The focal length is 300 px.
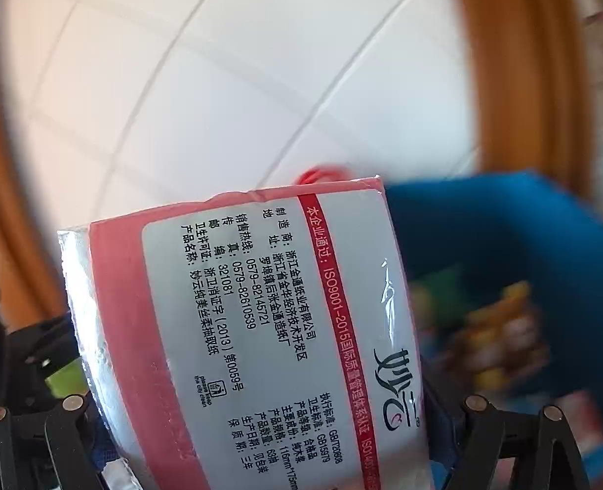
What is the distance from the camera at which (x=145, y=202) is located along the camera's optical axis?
32.39 inches

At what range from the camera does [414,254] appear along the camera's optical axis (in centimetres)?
63.8

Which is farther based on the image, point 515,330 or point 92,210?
point 92,210

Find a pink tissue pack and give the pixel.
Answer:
[261,341]

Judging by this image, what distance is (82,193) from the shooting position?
2.612ft

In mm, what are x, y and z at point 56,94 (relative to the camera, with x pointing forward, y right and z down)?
(638, -751, -486)

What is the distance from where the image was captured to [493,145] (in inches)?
25.88

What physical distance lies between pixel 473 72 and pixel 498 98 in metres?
0.09

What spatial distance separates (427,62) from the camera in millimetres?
654

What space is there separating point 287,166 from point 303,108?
160 millimetres

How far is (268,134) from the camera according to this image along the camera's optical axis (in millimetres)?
747

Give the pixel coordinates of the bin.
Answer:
[602,291]

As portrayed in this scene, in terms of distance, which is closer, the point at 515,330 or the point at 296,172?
the point at 515,330

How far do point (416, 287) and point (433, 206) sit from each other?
17.0 cm

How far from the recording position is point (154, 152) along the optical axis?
0.76 m

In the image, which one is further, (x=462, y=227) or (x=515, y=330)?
(x=462, y=227)

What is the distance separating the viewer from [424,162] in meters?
0.78

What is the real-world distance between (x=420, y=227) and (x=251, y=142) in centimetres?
46.5

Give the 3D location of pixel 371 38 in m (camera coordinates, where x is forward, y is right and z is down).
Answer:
(0.632, 0.189, -0.518)
